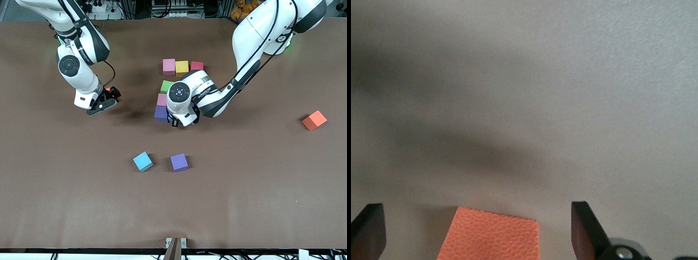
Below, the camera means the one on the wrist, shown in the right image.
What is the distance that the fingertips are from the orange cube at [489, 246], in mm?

About 46 millimetres.

